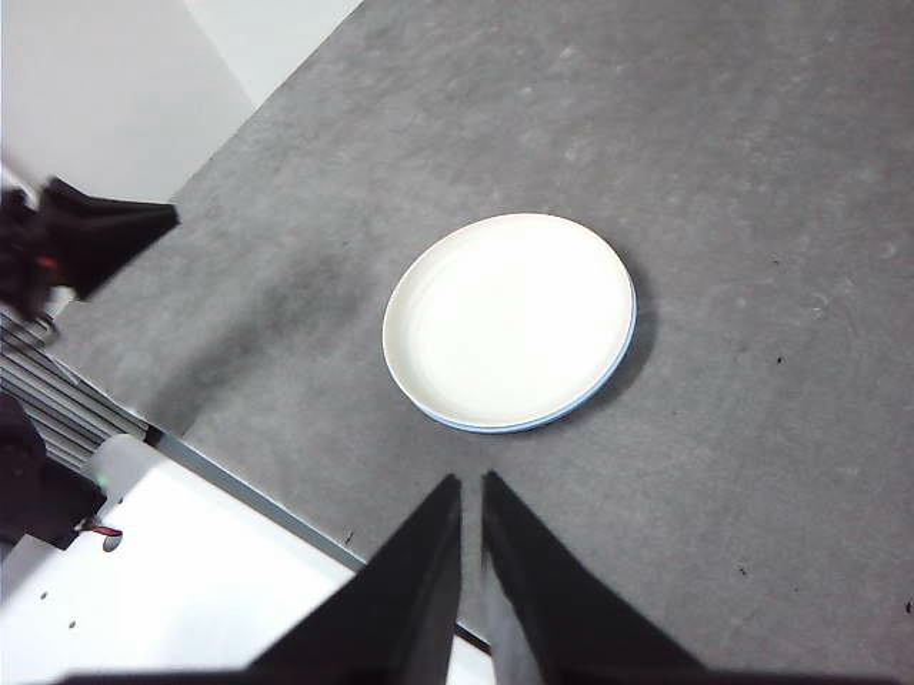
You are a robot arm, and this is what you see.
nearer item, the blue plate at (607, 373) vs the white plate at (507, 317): blue plate
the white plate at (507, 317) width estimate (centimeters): 20
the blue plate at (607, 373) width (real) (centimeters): 20
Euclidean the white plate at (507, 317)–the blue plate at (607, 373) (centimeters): 11
